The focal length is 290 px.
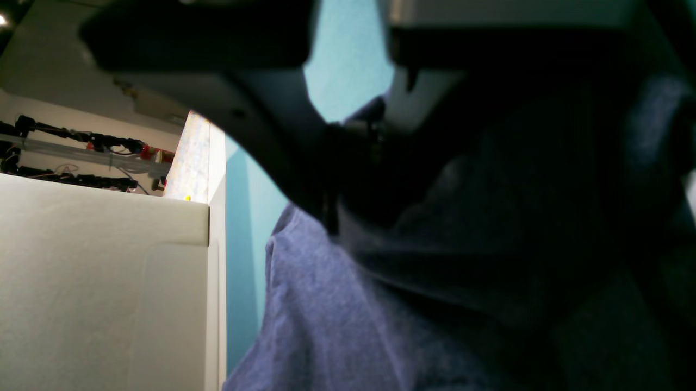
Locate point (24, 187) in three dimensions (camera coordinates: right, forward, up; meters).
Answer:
(-0.502, 0.440, 0.012)

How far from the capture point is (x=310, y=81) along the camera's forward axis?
0.327m

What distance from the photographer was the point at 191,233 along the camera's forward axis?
1.860 ft

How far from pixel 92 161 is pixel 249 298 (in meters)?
1.457

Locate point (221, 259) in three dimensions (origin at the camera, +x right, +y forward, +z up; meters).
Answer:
(-0.211, 0.483, -0.106)

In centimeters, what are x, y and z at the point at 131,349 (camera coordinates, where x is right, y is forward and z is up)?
(-31.5, 42.3, -22.3)

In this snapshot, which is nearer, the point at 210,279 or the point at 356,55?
the point at 356,55

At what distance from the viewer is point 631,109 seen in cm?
10.6

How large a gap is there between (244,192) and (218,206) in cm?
14.0

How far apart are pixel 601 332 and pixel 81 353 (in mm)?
557

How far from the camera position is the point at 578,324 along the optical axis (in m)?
0.107

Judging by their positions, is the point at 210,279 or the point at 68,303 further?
the point at 210,279

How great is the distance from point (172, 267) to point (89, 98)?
4017 millimetres

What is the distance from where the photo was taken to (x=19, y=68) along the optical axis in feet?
9.564

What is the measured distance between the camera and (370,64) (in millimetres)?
244

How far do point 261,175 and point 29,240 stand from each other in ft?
1.158

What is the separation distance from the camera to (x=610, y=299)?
0.103m

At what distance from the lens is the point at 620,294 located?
0.102 meters

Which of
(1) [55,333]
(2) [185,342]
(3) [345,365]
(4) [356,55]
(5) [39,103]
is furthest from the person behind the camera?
(5) [39,103]

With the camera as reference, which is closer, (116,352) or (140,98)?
(116,352)

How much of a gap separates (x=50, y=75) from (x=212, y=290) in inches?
165.94

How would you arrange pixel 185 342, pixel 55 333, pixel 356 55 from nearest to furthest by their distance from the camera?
pixel 356 55, pixel 55 333, pixel 185 342

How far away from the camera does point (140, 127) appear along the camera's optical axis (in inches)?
140.55
